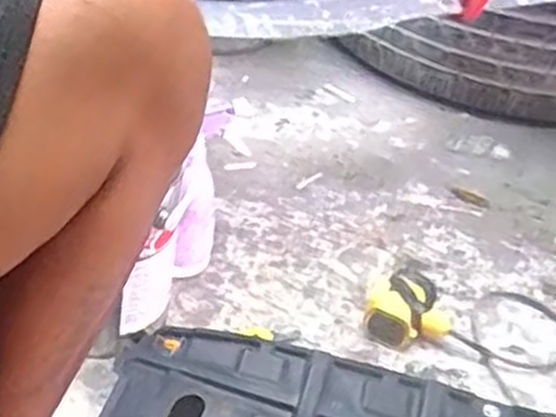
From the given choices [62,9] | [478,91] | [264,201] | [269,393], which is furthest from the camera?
[478,91]

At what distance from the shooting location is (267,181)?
3.706 ft

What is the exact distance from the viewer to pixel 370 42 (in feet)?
4.543

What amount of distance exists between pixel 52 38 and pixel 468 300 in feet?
2.444

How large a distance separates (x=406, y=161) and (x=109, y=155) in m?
0.879

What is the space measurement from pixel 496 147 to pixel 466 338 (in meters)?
0.432

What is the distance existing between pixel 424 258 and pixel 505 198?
7.94 inches

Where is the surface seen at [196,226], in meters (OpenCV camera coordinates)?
(-0.092, 0.020, 0.902)

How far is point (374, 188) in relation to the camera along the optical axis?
1.162 m

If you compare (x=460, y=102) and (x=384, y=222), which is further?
(x=460, y=102)

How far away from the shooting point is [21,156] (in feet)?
1.253

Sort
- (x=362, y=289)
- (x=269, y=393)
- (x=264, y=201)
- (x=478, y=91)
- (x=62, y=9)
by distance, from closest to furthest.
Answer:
(x=62, y=9) → (x=269, y=393) → (x=362, y=289) → (x=264, y=201) → (x=478, y=91)

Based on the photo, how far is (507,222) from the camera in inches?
45.94

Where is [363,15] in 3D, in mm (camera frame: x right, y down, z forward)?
(84, -202, 893)

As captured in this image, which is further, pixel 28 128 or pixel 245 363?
pixel 245 363

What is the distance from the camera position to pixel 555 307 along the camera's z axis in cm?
103.9

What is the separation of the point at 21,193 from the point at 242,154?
79.3cm

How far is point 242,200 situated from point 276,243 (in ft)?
0.301

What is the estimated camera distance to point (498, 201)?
1.196m

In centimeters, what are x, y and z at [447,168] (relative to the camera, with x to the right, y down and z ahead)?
(23.4, -5.6, 123.9)

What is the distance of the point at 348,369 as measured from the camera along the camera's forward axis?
2.707 ft

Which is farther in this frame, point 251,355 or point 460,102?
point 460,102

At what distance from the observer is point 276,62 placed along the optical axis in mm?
1414
